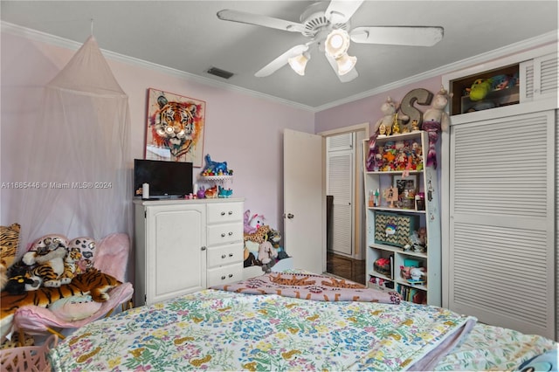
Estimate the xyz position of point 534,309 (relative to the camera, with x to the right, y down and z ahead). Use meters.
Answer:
(2.06, 1.00, 2.19)

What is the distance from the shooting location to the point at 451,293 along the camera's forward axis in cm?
266

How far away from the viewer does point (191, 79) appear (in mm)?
3002

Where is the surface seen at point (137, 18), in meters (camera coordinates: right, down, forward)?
(-1.04, -1.22, 1.98)

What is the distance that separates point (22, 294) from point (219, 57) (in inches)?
92.7

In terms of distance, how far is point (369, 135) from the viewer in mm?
3492

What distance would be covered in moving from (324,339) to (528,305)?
211 cm

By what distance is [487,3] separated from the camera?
1800 mm

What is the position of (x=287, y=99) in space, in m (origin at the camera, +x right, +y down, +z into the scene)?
(0.12, -1.23, 3.82)

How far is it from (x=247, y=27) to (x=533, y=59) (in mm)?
2329

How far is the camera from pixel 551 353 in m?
0.97

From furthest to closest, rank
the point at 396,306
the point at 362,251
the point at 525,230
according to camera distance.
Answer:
the point at 362,251 > the point at 525,230 > the point at 396,306

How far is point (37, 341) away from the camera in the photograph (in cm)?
190

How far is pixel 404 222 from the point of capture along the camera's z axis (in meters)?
2.93

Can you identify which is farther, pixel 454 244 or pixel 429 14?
pixel 454 244

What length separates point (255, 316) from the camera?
1403mm

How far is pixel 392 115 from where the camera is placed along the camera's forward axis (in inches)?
122

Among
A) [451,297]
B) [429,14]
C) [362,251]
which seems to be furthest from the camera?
[362,251]

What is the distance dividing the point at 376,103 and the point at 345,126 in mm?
535

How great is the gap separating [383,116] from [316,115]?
119cm

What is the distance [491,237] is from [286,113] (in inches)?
110

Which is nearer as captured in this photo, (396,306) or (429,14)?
(396,306)

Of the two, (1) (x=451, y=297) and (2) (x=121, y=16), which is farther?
(1) (x=451, y=297)
